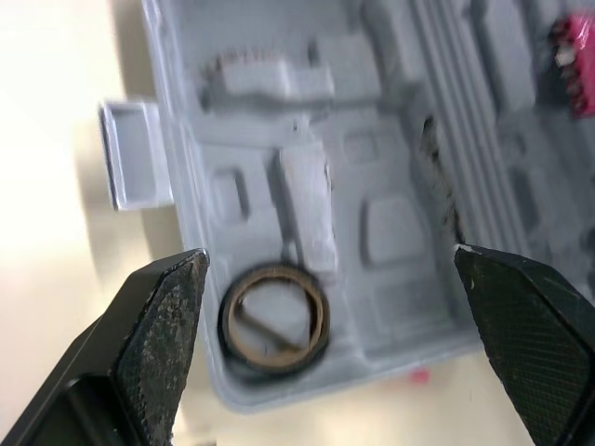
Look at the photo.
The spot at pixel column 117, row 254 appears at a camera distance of 5.5 inches.
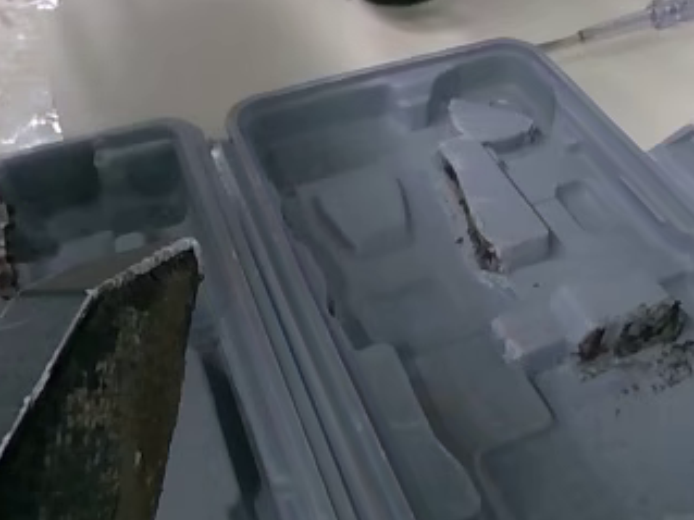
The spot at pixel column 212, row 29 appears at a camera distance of 14.2 inches.
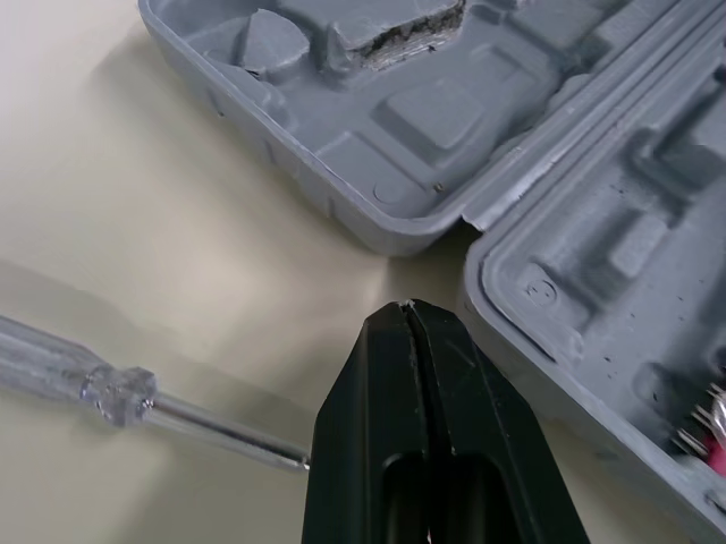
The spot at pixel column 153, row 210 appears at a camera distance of 4.5 inches.
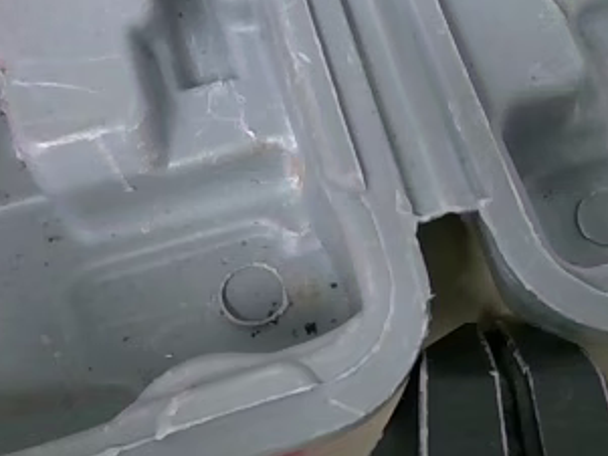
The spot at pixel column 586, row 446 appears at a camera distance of 2.6 inches.
